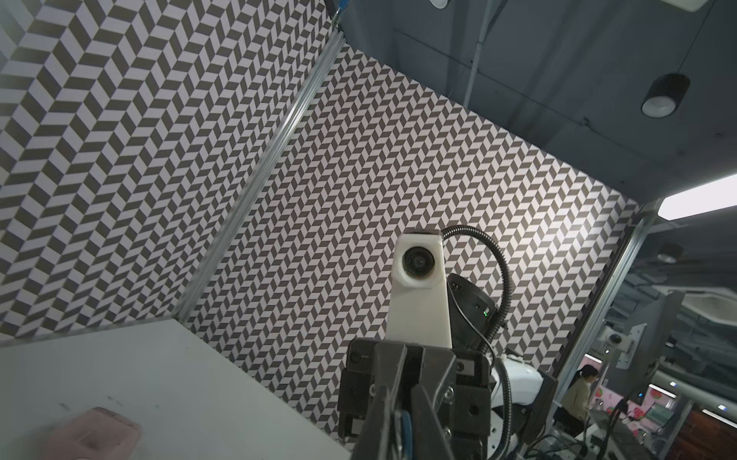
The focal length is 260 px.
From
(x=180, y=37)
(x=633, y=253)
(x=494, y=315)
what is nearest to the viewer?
(x=494, y=315)

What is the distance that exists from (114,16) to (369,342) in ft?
1.995

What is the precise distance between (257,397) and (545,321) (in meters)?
0.772

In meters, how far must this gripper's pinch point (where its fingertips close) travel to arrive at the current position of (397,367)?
0.053

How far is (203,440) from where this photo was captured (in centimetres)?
47.7

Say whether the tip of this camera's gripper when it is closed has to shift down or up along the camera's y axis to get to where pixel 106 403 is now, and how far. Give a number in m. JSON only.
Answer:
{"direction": "down", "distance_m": 0.191}

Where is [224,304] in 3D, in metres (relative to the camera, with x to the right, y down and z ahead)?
(-0.532, 0.149, 0.785)

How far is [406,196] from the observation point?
0.768 m

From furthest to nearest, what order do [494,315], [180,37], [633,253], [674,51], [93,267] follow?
[674,51] > [633,253] > [93,267] > [180,37] > [494,315]

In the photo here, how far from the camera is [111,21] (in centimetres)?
39.5

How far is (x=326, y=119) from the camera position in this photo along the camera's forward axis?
0.799m

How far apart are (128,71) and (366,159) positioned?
0.502 metres

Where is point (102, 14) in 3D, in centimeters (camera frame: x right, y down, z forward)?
(-43.5, -32.8, 38.4)

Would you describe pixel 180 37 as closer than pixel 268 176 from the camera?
Yes

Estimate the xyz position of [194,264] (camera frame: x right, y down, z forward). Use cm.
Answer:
(-59.3, 3.3, 74.8)

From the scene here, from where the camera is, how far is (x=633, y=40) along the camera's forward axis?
77.89 inches

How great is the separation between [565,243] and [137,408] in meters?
1.017

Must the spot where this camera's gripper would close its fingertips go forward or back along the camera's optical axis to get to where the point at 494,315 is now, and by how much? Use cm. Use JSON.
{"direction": "forward", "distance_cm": 17.5}

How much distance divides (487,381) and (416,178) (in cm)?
65.1

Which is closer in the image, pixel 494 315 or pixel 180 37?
pixel 494 315

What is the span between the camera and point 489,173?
2.471 ft

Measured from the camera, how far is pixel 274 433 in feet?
1.886

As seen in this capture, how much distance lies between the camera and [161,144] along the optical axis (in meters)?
0.529

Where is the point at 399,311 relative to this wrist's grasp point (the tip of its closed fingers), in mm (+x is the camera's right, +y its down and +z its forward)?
(2, -12, 88)

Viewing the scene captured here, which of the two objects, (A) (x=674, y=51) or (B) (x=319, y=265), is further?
(A) (x=674, y=51)

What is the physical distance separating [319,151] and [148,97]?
388 mm

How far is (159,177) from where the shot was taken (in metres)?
0.555
